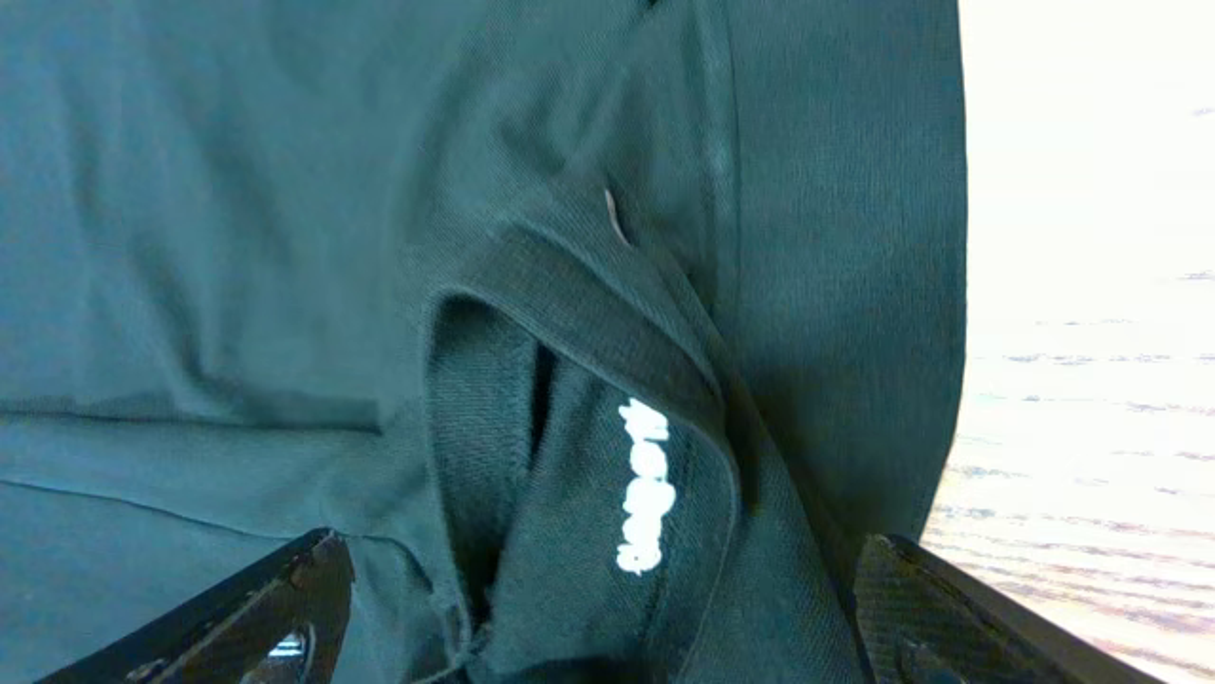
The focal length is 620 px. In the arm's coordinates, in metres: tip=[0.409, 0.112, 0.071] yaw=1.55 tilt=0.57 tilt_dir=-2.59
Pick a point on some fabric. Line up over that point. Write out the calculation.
Fabric: at (344, 323)
Where the gripper would land: (687, 486)
Offset right in the image ≈ -0.125 m
Offset up in the image ≈ 0.044 m
Image right, in the arm's axes = (cos(yaw), sin(yaw)) = (cos(1.55), sin(1.55)) = (0.021, 1.000)
Image up, in the arm's axes = (-sin(yaw), cos(yaw)) = (-1.000, 0.021)
Move = offset right × image right + offset up × image up = -0.125 × (0.021, 1.000) + 0.044 × (-1.000, 0.021) = (-0.047, -0.124) m
Goal = tip + move = (0.409, 0.112) + (-0.047, -0.124) = (0.362, -0.012) m
Length of the move = √((-0.047)² + (-0.124)²) = 0.133 m
Lined up already (within 0.02 m)? 0.133 ≥ 0.02, so no
